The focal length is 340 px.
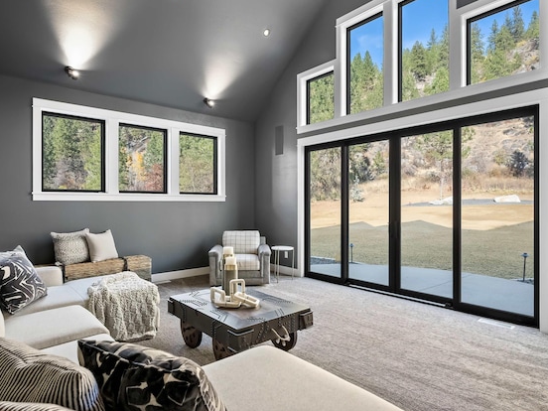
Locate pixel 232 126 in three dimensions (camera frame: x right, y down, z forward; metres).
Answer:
(-0.81, -1.55, 6.68)

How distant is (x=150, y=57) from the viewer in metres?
4.96

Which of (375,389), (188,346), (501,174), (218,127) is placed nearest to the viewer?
(375,389)

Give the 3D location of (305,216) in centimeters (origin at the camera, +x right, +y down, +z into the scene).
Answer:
(56, 20, 601)

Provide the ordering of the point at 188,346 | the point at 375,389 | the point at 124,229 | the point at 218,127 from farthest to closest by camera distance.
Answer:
the point at 218,127 > the point at 124,229 > the point at 188,346 > the point at 375,389

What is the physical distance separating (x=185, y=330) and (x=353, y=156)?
11.8 ft

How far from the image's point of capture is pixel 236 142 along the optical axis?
6.73 metres

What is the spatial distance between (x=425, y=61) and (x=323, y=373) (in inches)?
171

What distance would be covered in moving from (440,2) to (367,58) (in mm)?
1161

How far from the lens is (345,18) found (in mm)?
5265

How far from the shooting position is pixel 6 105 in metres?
4.43

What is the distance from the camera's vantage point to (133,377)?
92 cm

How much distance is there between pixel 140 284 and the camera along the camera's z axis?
329 centimetres

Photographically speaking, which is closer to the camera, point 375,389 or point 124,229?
point 375,389

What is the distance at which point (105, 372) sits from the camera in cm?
98

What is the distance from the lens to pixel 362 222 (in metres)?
5.18

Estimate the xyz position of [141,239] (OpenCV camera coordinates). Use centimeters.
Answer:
(-214, 55, 554)

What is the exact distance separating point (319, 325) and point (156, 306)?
166 cm

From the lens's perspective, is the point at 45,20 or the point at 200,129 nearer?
the point at 45,20

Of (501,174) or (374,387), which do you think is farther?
(501,174)

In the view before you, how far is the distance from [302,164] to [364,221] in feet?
5.20

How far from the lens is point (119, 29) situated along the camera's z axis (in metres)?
4.45

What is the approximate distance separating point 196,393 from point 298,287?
14.6ft
